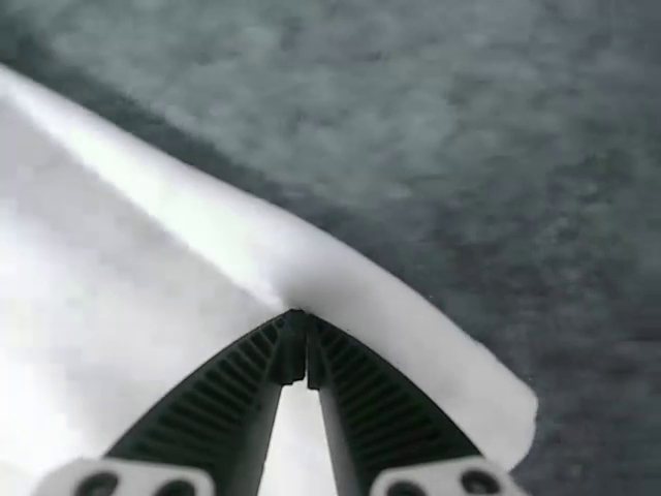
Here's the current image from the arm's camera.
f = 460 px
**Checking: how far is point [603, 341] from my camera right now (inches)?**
Somewhere near 4.6 inches.

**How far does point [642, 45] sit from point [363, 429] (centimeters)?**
Best guess: 9.1 centimeters.

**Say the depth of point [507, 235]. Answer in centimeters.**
It's roughly 10.7 centimeters from the lens.

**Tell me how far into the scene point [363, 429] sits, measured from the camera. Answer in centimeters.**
It's about 8.9 centimeters away.

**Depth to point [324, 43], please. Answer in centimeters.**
I'd estimate 9.1 centimeters.

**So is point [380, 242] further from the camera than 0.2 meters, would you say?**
No.

